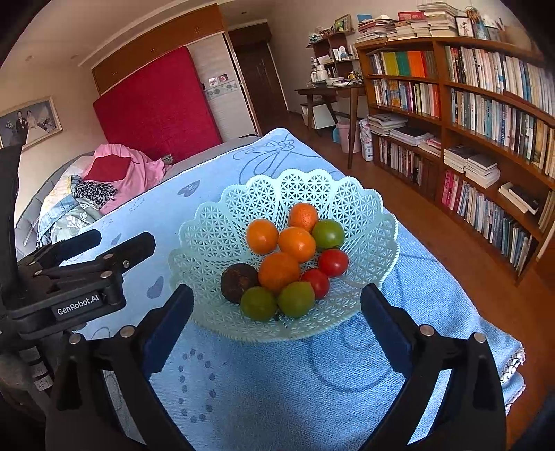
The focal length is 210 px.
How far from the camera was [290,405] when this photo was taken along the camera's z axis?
119 millimetres

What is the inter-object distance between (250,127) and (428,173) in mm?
2891

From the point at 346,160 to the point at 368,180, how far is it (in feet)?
1.580

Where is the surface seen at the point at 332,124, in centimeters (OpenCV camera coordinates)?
(81.2, -145.6, 268.7)

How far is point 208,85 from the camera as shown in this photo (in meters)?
2.751

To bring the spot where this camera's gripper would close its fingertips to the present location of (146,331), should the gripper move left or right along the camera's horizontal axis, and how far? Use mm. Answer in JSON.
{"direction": "left", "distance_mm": 51}

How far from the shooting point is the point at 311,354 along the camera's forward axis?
0.483 feet

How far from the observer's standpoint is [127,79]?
2060 millimetres

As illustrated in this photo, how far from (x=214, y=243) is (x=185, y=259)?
0.049 meters

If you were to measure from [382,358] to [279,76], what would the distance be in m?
5.869

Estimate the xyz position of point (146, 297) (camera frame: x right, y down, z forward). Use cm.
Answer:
(-18.1, 9.9, 25.1)

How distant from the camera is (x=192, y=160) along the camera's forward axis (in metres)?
2.112

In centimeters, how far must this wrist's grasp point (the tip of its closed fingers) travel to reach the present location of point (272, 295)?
4.2

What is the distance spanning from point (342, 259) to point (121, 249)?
17.8 cm

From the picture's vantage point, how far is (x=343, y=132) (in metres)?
2.059

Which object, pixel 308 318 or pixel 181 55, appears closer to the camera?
pixel 308 318

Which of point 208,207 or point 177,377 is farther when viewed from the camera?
point 208,207

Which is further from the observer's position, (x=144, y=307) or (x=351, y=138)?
(x=351, y=138)

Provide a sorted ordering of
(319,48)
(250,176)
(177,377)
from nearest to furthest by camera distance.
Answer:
(177,377) → (250,176) → (319,48)

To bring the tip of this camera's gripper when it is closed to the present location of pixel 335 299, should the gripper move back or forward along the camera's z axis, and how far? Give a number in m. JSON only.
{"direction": "forward", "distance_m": 0.039}

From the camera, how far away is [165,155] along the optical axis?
9.297ft

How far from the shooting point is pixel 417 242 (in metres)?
0.204

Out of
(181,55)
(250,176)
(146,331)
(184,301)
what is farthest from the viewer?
(181,55)

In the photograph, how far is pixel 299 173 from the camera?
10.61 inches

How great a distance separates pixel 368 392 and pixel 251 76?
5.883 meters

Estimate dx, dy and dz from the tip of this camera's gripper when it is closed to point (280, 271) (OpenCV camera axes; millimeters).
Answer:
(4, 1, 47)

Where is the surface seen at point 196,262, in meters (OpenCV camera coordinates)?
(-0.082, 0.036, 0.211)
